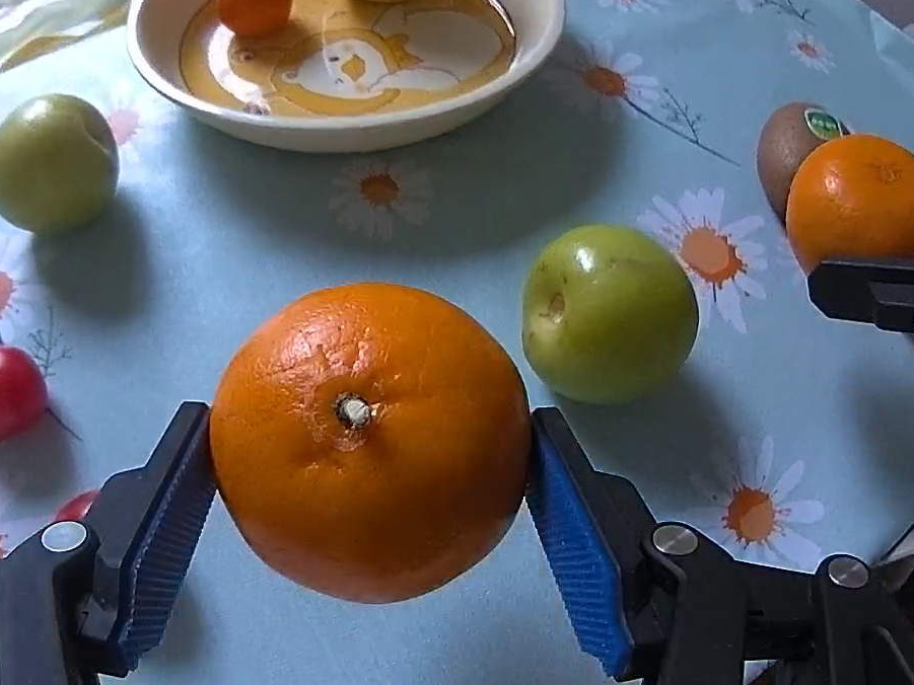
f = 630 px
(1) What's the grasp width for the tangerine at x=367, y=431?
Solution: ~55 mm.
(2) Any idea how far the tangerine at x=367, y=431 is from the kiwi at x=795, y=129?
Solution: ~231 mm.
